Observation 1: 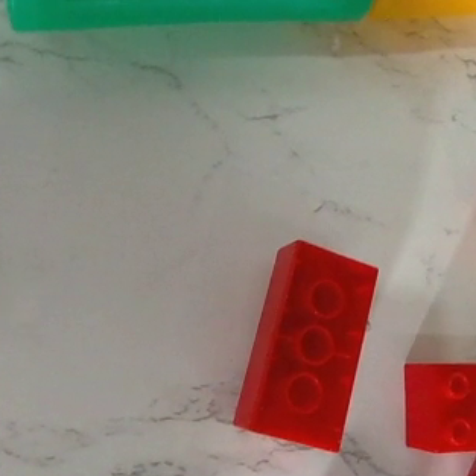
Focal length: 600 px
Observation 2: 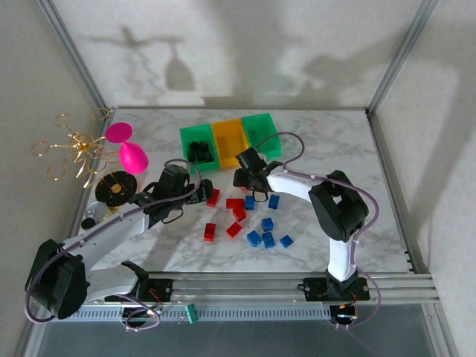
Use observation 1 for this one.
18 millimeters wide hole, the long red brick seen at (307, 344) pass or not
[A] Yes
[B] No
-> [B]
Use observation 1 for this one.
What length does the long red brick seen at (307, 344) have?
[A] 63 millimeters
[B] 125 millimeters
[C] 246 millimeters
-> [A]
